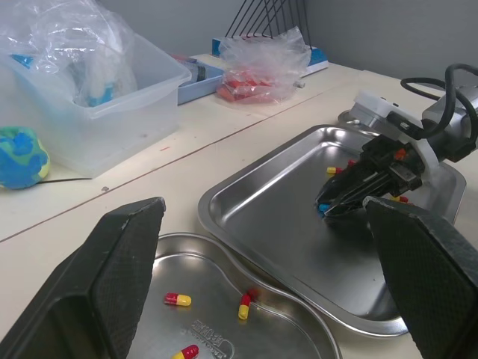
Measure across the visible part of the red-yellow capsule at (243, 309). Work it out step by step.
Physical span ≈ 1.8 cm
Edges: (242, 318), (247, 294)
Span in pixels = √((247 - 242)² + (318 - 294)²) = 25 px
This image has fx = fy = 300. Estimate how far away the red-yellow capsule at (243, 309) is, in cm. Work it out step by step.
Distance = focal length · physical span / span in pixels = 300 · 1.8 / 25 = 21.6 cm
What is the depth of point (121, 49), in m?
0.380
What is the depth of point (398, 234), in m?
0.080
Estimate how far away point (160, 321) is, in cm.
21.3
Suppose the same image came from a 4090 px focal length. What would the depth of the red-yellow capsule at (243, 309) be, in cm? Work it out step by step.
Distance = focal length · physical span / span in pixels = 4090 · 1.8 / 25 = 294.5 cm
